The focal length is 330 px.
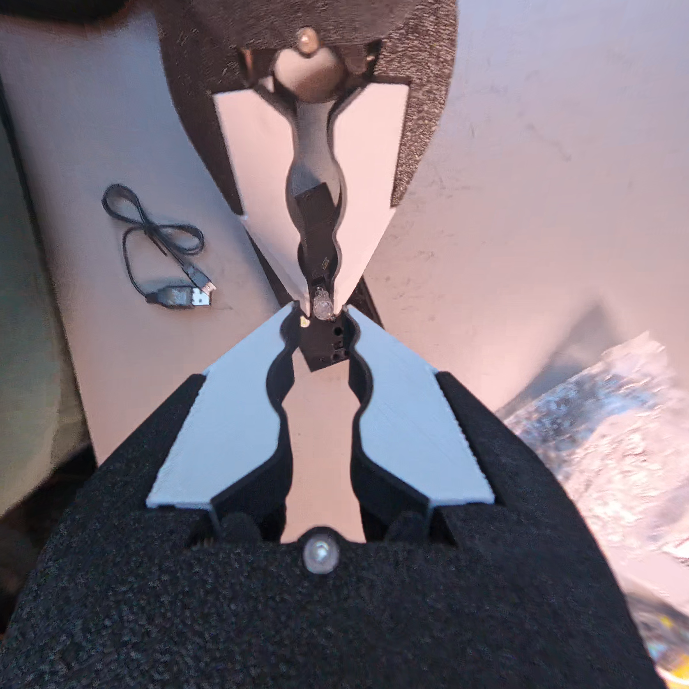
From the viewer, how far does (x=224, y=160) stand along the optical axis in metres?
0.120

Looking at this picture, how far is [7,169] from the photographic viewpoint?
194 mm

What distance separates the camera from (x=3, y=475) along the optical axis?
0.681 ft

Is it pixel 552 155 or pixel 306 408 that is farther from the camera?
pixel 306 408

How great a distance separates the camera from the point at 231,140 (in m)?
0.116

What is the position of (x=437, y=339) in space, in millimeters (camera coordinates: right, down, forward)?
(64, -4, 235)

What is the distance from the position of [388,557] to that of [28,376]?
278 millimetres

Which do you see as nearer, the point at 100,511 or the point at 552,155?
the point at 100,511

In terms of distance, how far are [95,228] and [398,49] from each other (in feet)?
0.766

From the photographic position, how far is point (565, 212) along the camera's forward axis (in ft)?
0.687

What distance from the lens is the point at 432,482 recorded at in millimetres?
68

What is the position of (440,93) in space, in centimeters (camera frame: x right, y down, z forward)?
(3.2, -8.4, 11.1)

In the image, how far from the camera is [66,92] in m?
0.205

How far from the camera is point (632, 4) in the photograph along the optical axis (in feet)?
0.595

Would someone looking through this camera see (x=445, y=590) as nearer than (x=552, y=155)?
Yes

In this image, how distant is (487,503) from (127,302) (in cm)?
26.8

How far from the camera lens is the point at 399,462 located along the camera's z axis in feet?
0.234

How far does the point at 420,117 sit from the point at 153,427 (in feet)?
0.418

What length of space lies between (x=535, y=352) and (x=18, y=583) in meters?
1.880

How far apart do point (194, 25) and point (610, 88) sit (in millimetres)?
219

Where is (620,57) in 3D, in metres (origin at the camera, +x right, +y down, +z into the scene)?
(0.149, -0.155, 0.187)
